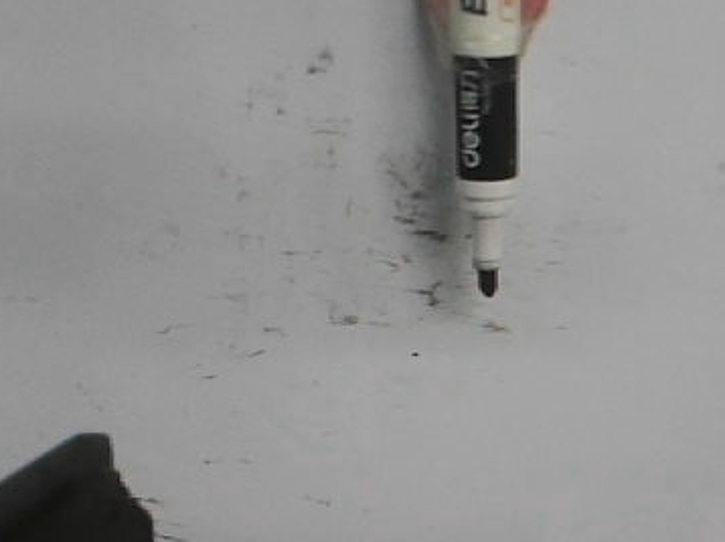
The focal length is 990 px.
The spot at (661, 57) — depth?
Answer:
I'd say 23.4 centimetres.
For this image, determine the depth of the spot at (547, 85).
Answer:
Roughly 24.0 centimetres.
Checking: how far is the spot at (489, 154) from my camera right now?
Answer:
Maybe 22.0 centimetres.
i need the depth for the spot at (719, 387)
Answer:
It's about 26.1 centimetres away.
